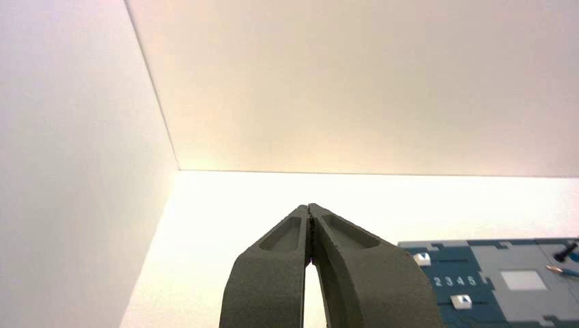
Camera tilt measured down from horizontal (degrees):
46
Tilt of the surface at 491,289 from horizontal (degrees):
1
